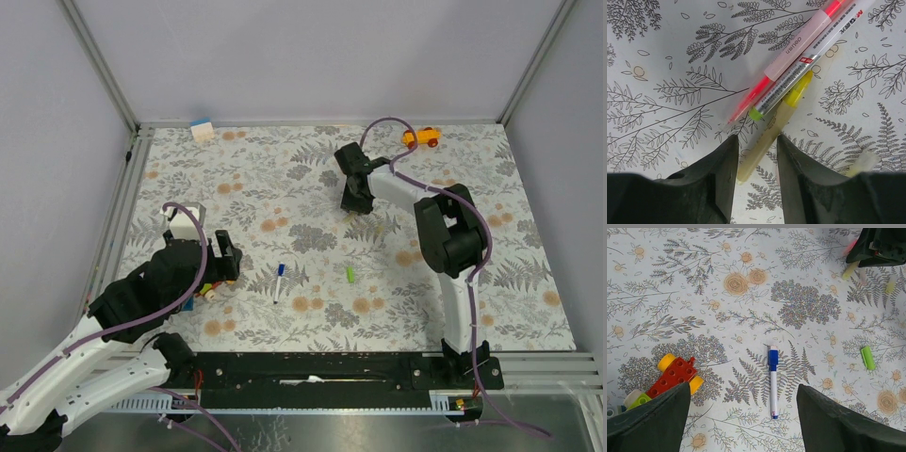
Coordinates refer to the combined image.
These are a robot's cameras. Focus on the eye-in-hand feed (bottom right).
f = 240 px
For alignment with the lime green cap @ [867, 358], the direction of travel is right.
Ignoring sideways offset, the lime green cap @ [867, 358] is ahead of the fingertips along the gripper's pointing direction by 18.7 centimetres.
